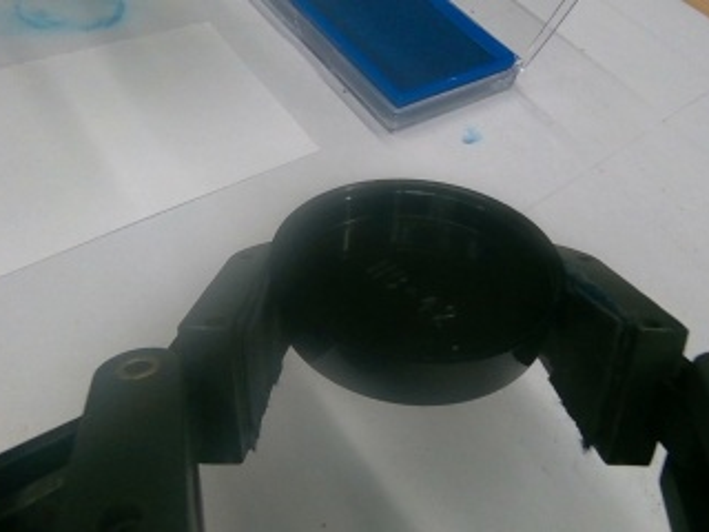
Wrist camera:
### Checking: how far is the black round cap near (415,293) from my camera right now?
Close to 3.4 in.

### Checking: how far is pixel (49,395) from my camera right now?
Close to 5.6 in.

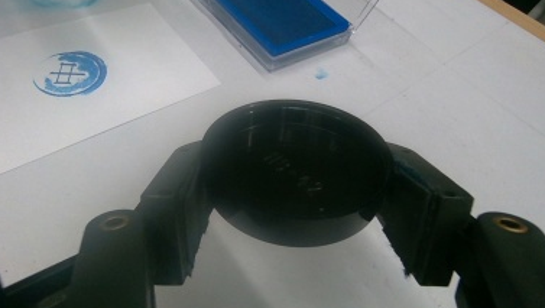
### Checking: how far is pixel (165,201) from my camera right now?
Close to 2.5 in.

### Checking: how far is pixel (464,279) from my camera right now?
Close to 2.6 in.

